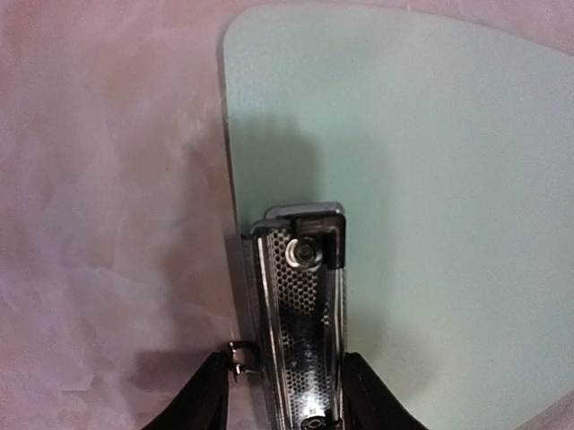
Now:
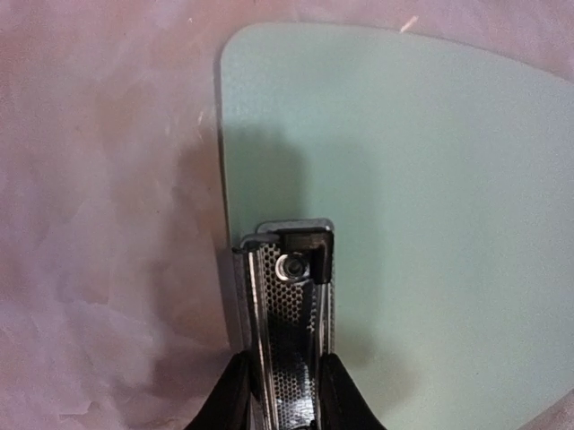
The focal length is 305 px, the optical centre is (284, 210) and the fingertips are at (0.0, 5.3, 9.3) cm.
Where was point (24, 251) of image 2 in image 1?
[29, 214]
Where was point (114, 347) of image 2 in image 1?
[119, 315]
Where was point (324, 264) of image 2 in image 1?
[337, 249]
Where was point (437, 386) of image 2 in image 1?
[452, 379]
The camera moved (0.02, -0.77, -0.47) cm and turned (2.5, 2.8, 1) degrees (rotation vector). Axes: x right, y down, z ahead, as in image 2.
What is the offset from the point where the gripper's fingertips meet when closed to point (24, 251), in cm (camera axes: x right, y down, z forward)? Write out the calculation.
Match in image 1: (29, 214)
Lens distortion: too large to triangulate
Estimated depth ≈ 7.8 cm
Right of the camera ≈ -9.0 cm
Down from the camera ≈ 1.4 cm
From the fingertips = (right, down, depth) − fingertips = (-9.0, 1.4, 7.8) − (0.0, 5.3, 9.3) = (-9.0, -3.9, -1.5) cm
Between the fingers? no
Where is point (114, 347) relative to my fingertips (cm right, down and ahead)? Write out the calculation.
Match in image 1: (119, 315)
Lens distortion: too large to triangulate
Estimated depth ≈ 8.7 cm
Right of the camera ≈ -5.9 cm
Down from the camera ≈ 4.7 cm
From the fingertips = (right, down, depth) − fingertips = (-5.9, 4.7, 8.7) − (0.0, 5.3, 9.3) = (-5.9, -0.6, -0.6) cm
Between the fingers? no
